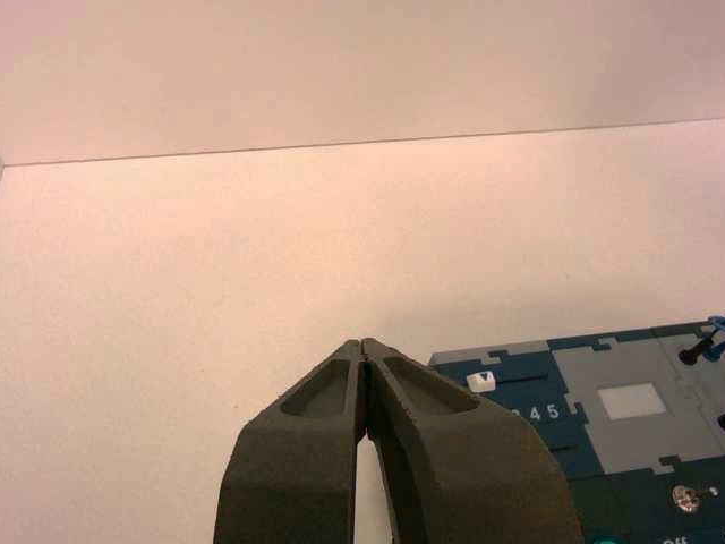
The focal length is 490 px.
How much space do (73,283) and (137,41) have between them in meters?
0.27

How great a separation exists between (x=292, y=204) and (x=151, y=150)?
0.654 ft

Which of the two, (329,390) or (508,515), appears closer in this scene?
(508,515)

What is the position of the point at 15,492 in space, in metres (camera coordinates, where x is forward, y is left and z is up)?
(0.374, 0.281, -0.179)

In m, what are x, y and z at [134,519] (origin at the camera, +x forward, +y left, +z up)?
(0.375, 0.182, -0.197)

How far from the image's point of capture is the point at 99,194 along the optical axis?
1.850ft

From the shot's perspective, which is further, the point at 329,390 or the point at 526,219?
the point at 526,219

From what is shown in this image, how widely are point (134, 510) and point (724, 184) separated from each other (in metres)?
0.81

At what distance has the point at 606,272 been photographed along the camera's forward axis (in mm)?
581

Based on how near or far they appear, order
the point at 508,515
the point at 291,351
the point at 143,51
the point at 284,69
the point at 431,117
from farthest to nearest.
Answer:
the point at 431,117
the point at 284,69
the point at 143,51
the point at 291,351
the point at 508,515

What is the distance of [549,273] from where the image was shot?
0.57 meters

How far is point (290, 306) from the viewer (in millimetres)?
506

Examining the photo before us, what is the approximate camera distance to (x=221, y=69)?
1.799 feet

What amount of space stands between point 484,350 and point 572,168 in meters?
0.39

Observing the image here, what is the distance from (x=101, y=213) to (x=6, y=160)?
0.502 feet

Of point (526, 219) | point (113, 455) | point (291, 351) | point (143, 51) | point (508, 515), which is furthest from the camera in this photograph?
point (526, 219)

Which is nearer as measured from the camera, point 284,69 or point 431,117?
point 284,69

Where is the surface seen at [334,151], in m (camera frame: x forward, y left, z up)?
(0.650, 0.038, 0.160)

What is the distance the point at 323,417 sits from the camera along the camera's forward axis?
0.09 m

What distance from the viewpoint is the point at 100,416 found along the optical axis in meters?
0.42

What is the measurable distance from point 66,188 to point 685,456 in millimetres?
665

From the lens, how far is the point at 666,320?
552 mm

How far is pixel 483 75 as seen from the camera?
63.3cm
